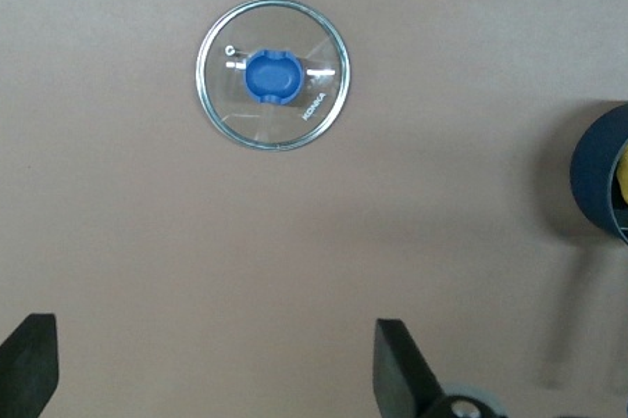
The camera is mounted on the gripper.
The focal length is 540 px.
<question>the blue knob, width
Answer in a sentence.</question>
<answer>The estimated width of the blue knob is 6.2 centimetres.</answer>
<question>How far does the blue knob lie from the point of view of this shot? Answer in a sentence.</question>
<answer>The blue knob sits 56.1 centimetres from the camera.</answer>
